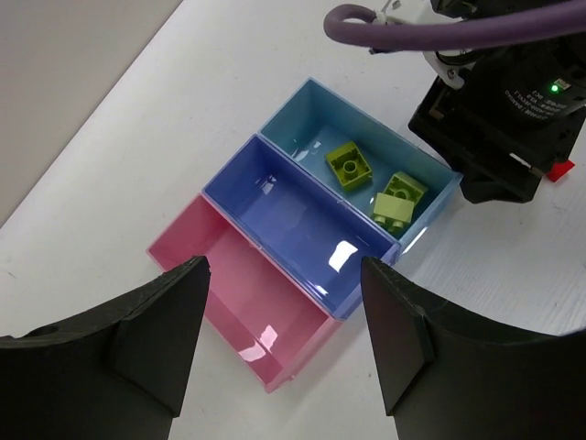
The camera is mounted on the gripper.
Does the gripper overshoot the yellow-green lego @ (352, 171) with its fingertips when it advances 0.09 m in its pointing direction? Write 1 for yes and 0 for no. Answer: 0
Judging by the picture, is the gripper right of the medium blue bin @ (316, 237) or left of it? Answer: left
Would advancing the gripper 0.2 m along its pointing direction carry the fingertips beyond the point level with the medium blue bin @ (316, 237)? Write 1 for yes and 0 for no. Answer: 1
